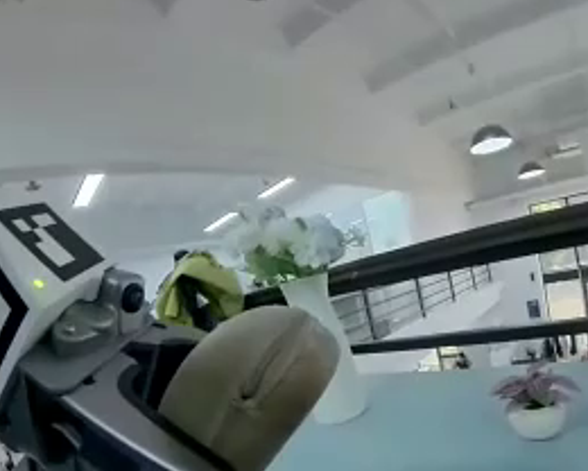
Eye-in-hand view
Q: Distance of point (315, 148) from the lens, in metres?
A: Approximately 4.260 metres.
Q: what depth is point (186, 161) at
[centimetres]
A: It's 336.4 centimetres away.
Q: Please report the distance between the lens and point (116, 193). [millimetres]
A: Roughly 5183 millimetres from the viewpoint.
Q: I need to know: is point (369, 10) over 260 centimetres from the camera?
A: yes
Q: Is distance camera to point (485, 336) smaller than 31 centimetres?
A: no
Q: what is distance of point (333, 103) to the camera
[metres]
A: Point (333, 103) sits about 4.459 metres away.
